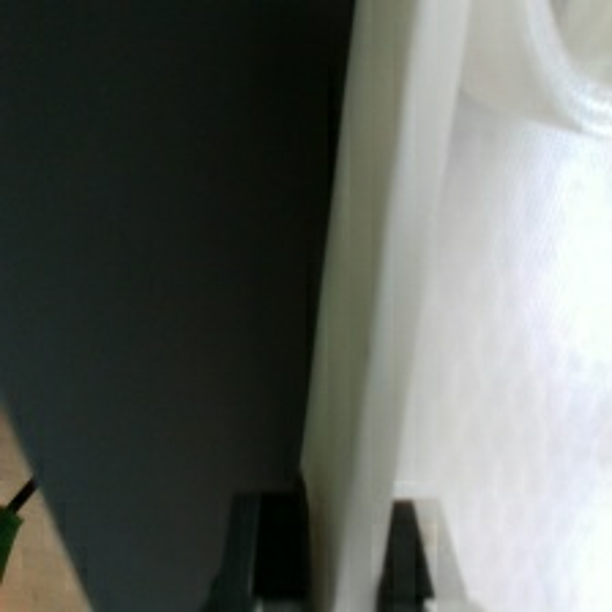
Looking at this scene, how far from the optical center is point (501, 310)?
5.14 inches

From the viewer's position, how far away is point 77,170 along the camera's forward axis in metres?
0.130

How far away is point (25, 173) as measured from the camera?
130 mm

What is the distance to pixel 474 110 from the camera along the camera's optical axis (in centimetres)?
12.1

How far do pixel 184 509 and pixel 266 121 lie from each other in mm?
78

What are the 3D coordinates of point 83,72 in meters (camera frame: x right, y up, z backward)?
(-0.067, 0.038, -0.127)

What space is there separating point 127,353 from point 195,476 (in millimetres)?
32

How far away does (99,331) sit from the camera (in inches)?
5.39

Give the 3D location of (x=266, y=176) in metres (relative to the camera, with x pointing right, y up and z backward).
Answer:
(-0.014, 0.022, -0.134)

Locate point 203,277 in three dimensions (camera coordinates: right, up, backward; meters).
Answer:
(-0.034, 0.004, -0.137)

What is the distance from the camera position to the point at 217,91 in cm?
13.0

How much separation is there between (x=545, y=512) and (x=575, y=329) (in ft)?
0.115

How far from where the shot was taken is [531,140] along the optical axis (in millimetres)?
123

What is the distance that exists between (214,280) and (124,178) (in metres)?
0.032

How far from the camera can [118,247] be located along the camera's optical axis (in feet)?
0.440

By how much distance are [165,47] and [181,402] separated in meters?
0.062

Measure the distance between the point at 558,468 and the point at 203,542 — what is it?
0.386 feet

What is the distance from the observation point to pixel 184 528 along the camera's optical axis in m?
0.147
